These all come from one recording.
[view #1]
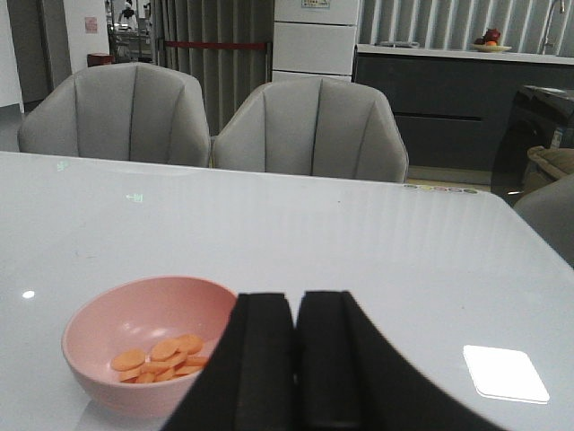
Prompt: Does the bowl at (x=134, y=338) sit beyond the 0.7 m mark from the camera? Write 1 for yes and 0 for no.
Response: 0

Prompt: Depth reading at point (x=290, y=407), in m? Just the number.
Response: 0.076

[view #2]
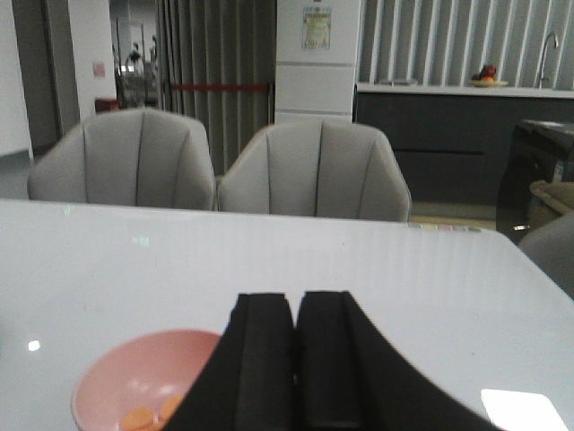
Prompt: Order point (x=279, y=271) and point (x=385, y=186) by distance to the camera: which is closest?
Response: point (x=279, y=271)

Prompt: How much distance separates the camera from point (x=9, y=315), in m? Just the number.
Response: 0.523

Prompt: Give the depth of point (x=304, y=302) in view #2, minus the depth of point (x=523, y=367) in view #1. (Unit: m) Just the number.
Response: -0.284

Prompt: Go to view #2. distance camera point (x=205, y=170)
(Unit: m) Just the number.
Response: 1.094

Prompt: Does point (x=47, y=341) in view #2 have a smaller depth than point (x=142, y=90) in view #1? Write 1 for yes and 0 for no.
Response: 1

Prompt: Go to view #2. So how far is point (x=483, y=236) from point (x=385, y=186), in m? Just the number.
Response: 0.283

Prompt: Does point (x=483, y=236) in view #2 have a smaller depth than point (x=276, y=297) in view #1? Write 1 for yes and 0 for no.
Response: 0

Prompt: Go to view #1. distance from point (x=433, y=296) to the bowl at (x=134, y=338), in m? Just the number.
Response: 0.317

